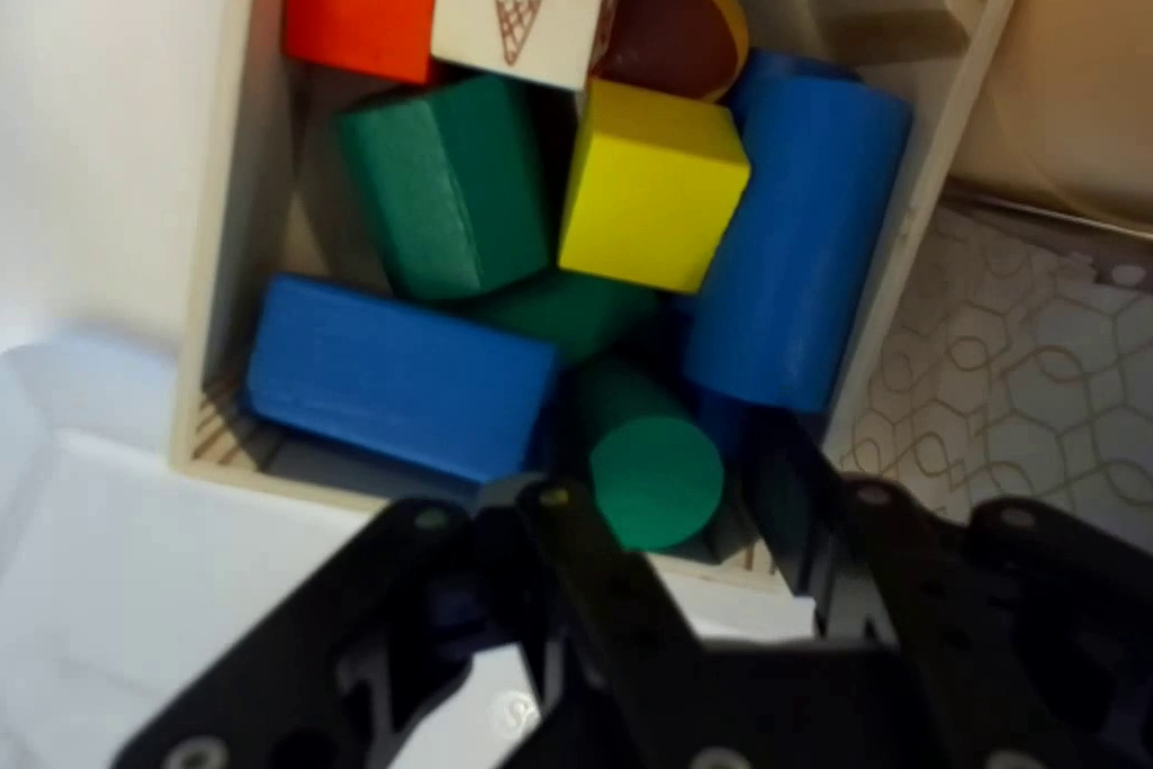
[request] Putting the yellow block at (651,186) into the spot the blue block at (400,378) currently occupies means moving it which way in the image, right or left?
[reply] Left.
[request] Someone told to hand over the right one of the blue block at (400,378) and the green cylinder-shaped block at (657,480), as seen in this photo, gives the blue block at (400,378). Was that wrong?
[reply] Yes.
[request] Looking from the bottom of the picture upward, is the yellow block at (651,186) seen later than the green cylinder-shaped block at (657,480)?
[reply] Yes.
